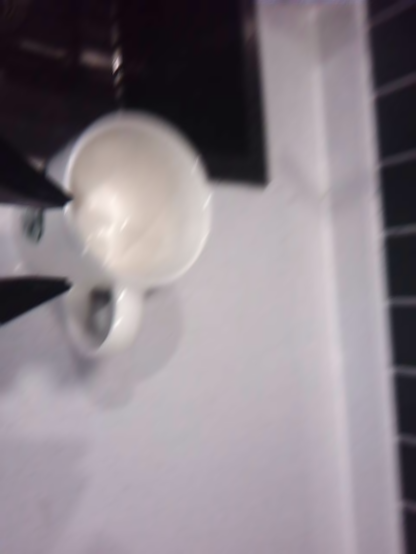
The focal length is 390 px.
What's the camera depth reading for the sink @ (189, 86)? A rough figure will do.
Around 43 cm.
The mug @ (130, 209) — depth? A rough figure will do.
Roughly 25 cm from the viewpoint.
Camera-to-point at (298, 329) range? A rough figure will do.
Estimated at 43 cm.
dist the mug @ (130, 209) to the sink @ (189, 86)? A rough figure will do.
About 25 cm, straight-line.
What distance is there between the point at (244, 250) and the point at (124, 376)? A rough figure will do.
17 cm or so.
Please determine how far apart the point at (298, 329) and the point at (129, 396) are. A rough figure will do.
21 cm
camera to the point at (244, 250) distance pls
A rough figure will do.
Its depth is about 38 cm.
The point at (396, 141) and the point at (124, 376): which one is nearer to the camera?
It's the point at (124, 376).
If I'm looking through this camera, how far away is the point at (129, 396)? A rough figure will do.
29 cm from the camera.
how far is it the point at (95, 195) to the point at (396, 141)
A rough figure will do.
The distance is about 34 cm.
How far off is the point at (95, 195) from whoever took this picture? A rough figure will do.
Maybe 25 cm.
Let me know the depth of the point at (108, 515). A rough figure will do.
Estimated at 28 cm.
